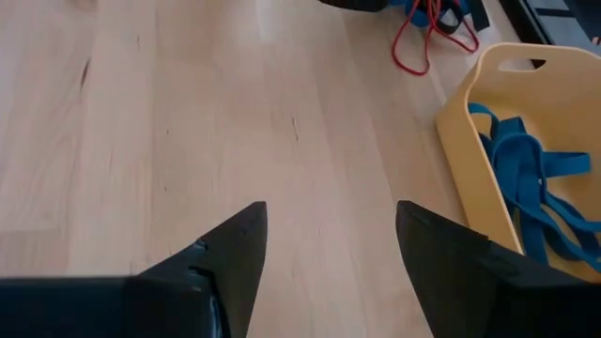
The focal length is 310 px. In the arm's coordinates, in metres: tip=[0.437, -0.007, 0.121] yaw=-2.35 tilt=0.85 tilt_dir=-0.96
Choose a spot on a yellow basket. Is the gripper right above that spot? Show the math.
Yellow basket: pixel (549, 94)
Where the gripper would land: (280, 270)
Gap right in the picture ~ 0.248 m
Gap up in the picture ~ 0.163 m
Picture right, in the arm's axes = (cos(yaw), sin(yaw)) = (cos(-2.35), sin(-2.35)) = (-0.703, -0.711)
Picture up, in the arm's axes = (-sin(yaw), cos(yaw)) = (0.711, -0.703)
Move = gap right * picture right + gap up * picture up = 0.248 * (-0.703, -0.711) + 0.163 * (0.711, -0.703) = (-0.058, -0.291) m
New position = tip + move = (0.437, -0.007) + (-0.058, -0.291) = (0.379, -0.298) m
Length of the move = sqrt((-0.058)**2 + (-0.291)**2) = 0.297 m
Lined up (within 0.02 m)? 0.297 >= 0.02, so no
